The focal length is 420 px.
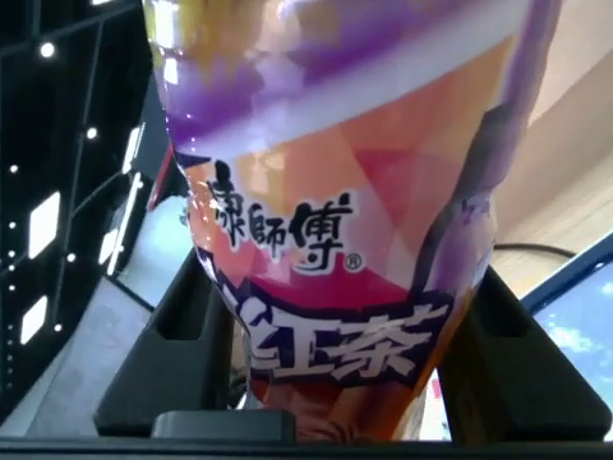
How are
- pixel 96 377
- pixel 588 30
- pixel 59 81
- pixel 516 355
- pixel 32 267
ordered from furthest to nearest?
pixel 32 267
pixel 59 81
pixel 96 377
pixel 588 30
pixel 516 355

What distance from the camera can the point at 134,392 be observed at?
0.070 meters

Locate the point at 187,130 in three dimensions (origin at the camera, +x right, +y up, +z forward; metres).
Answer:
(-0.018, 0.015, 0.063)

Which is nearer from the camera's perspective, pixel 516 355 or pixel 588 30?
pixel 516 355

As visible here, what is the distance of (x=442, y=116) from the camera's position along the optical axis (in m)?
0.055

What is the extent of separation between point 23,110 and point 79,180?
3.120 feet

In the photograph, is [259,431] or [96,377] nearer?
[259,431]

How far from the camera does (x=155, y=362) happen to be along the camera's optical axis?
7.5 centimetres

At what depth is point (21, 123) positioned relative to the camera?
3073 millimetres

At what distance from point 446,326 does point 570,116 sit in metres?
0.413

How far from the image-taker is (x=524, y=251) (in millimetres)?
365

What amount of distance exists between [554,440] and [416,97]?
5.7cm

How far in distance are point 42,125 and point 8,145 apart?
1.011 ft

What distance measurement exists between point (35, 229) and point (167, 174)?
2.283 meters

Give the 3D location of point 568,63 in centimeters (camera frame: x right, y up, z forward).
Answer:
(25.6, 16.3, 41.0)

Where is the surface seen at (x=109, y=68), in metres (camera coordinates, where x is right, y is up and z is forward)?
(-1.726, 1.412, 3.583)

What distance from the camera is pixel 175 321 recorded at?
8.6 centimetres

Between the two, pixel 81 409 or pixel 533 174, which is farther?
pixel 81 409

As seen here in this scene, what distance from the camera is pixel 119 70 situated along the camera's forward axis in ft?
12.161

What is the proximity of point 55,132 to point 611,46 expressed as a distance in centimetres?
388.9

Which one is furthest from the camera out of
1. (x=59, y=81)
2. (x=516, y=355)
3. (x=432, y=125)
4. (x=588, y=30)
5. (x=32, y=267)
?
(x=32, y=267)

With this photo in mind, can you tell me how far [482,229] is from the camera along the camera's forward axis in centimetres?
7.1

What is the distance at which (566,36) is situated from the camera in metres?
0.398
